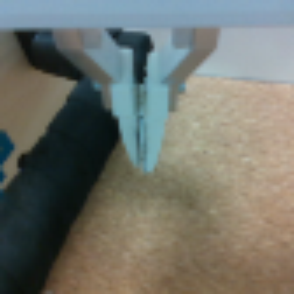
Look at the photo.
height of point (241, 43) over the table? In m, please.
0.038

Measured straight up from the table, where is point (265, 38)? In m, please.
0.044

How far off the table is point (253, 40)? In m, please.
0.041

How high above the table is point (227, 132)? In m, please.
0.000

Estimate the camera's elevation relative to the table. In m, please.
0.271

